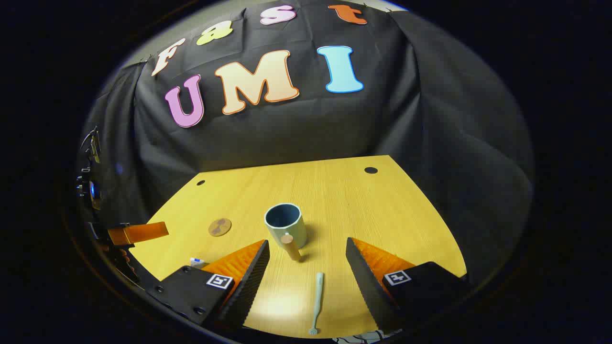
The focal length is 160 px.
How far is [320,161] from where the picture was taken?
68.0 cm

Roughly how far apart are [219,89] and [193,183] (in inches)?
22.74

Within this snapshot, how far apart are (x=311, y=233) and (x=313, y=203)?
4.52 inches

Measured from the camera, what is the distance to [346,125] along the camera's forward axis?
63.1cm

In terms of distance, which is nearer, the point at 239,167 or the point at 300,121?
the point at 300,121

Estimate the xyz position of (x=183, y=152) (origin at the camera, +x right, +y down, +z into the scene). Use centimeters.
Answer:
(-73.6, -16.3, 70.2)

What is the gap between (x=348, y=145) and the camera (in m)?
0.681

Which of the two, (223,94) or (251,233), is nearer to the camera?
(251,233)

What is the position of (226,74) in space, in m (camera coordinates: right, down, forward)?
(-0.378, -0.547, 0.500)

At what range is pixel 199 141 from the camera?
2.194 feet

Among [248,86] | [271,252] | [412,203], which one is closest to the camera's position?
[271,252]

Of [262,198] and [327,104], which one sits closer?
[262,198]

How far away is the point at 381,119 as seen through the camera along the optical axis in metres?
0.601

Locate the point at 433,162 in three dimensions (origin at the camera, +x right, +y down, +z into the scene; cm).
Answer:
(65.3, -8.0, 58.3)

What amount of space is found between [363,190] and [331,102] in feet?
1.428

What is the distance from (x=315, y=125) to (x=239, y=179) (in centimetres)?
43.0

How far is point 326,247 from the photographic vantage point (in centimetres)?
28.8

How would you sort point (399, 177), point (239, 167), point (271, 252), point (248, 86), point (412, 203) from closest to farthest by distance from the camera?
point (271, 252), point (412, 203), point (399, 177), point (248, 86), point (239, 167)

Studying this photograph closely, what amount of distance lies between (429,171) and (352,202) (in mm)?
583

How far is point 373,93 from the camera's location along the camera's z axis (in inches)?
21.33

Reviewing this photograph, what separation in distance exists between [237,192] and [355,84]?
702 mm

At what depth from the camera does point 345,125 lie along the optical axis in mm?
633

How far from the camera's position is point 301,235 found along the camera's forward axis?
0.280 meters
